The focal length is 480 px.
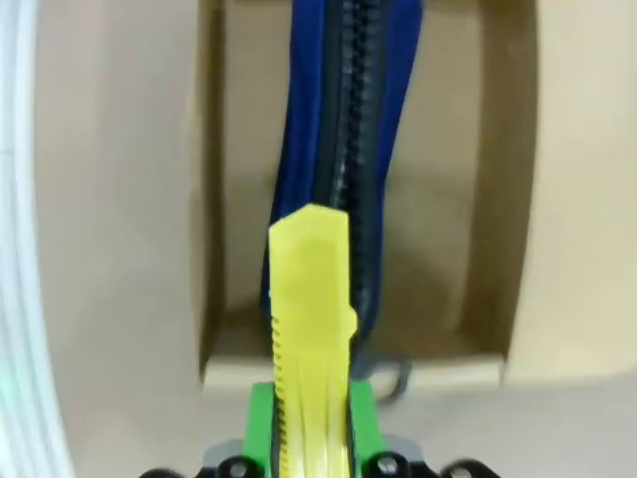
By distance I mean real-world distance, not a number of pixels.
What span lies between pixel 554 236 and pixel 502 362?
7.9 cm

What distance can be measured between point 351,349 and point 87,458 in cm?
28.6

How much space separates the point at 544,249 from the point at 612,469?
1.035 ft

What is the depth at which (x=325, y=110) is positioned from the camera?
21.8cm

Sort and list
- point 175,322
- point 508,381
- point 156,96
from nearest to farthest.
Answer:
1. point 508,381
2. point 156,96
3. point 175,322

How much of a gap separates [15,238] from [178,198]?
27.1 cm

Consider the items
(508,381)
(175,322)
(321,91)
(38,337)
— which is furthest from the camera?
(38,337)

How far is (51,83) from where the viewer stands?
11.97 inches

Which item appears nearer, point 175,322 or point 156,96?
point 156,96

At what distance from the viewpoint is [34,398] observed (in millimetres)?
494

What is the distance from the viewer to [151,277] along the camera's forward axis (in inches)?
13.21

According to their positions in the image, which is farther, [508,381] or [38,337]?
[38,337]

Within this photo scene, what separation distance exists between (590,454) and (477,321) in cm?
22.3

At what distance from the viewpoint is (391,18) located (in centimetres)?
22.3

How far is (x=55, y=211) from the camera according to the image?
323 millimetres

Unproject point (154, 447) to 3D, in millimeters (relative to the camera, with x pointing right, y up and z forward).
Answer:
(-138, -174, 363)

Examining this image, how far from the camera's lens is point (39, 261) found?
1.079 ft

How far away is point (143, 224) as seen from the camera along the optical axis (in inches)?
12.91

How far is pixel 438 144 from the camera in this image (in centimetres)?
32.5

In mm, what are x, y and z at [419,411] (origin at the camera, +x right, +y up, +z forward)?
(82, -137, 364)

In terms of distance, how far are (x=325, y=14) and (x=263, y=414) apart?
18.8 centimetres

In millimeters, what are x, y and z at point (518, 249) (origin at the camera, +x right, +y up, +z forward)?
(116, -4, 264)
